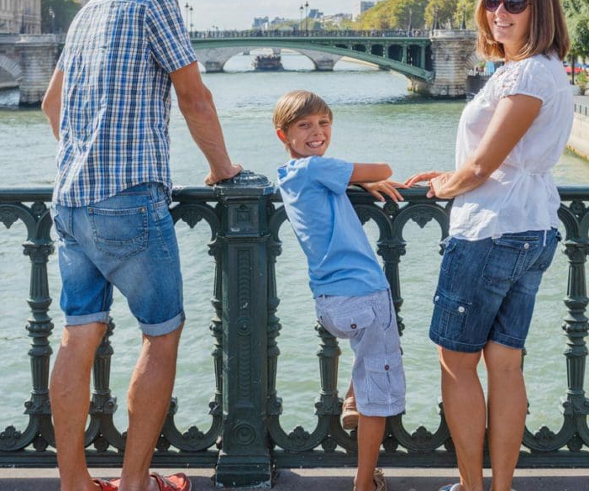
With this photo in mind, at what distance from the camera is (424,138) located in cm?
3296

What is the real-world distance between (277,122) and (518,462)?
1.30 meters

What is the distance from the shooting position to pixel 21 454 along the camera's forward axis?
3062 millimetres

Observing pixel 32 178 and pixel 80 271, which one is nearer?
pixel 80 271

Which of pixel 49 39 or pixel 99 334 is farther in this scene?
pixel 49 39

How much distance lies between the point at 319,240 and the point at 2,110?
4644 centimetres

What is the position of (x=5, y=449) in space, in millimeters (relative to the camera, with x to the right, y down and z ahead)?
(-896, 631, 3049)

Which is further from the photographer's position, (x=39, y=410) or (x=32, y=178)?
(x=32, y=178)

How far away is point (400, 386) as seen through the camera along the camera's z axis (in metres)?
2.77

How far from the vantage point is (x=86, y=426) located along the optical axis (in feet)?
10.1

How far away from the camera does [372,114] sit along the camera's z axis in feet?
140

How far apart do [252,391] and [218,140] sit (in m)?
0.82

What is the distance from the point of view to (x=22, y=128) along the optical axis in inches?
1472

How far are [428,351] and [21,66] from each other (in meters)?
46.8

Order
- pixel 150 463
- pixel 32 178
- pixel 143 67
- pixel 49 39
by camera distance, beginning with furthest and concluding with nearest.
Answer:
1. pixel 49 39
2. pixel 32 178
3. pixel 150 463
4. pixel 143 67

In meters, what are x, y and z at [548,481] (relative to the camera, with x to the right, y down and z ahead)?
(0.76, 0.71, 2.98)

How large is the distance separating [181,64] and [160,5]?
16 centimetres

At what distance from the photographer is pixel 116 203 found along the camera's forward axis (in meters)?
2.51

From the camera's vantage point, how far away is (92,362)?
9.22ft

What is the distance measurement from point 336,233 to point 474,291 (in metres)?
0.40

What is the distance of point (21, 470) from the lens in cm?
306

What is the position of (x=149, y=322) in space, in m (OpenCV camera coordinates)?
(-0.40, 0.21, 2.67)

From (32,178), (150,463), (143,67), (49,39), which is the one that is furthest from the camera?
(49,39)
